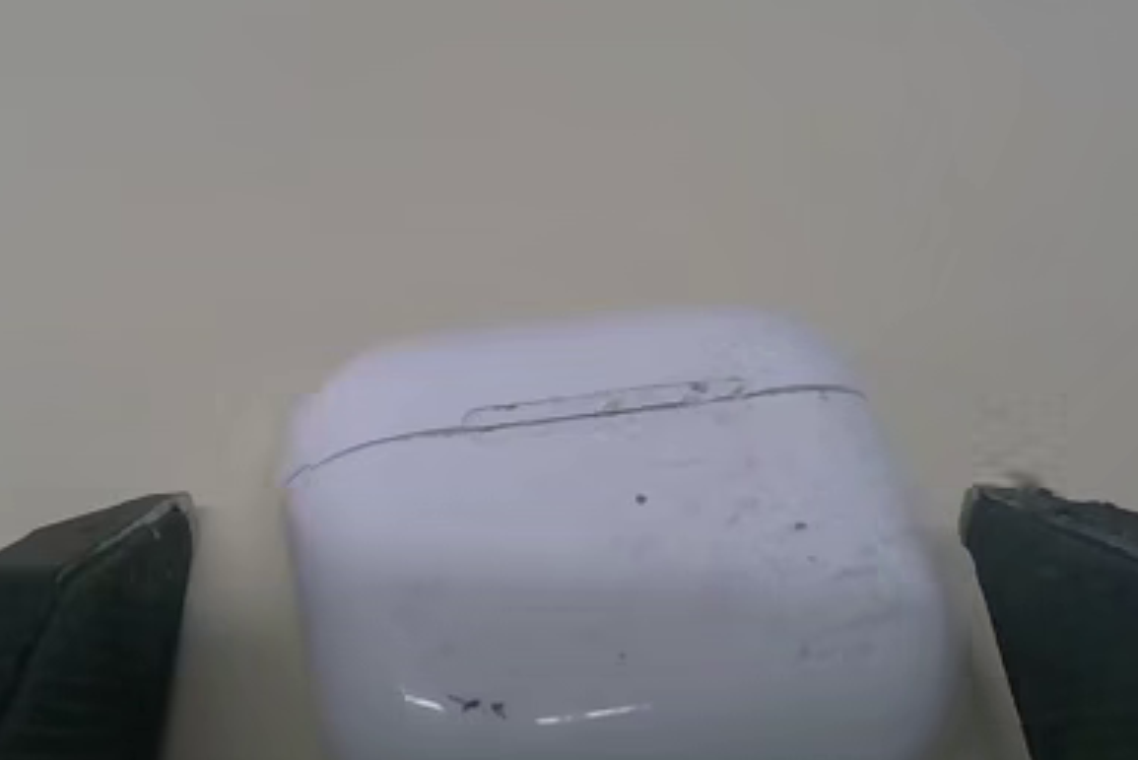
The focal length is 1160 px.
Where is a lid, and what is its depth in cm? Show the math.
Location: (607, 365)
Edges: (296, 419), (815, 335)
Size in pixels = sqrt((815 - 296)^2 + (419 - 335)^2) = 526 px
Actual size: about 4.5 cm
Distance from the camera = focal length * actual size / size in pixels = 1160 * 4.5 / 526 = 9.9 cm
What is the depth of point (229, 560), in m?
0.102
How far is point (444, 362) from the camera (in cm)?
9.4
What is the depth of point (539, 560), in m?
0.084
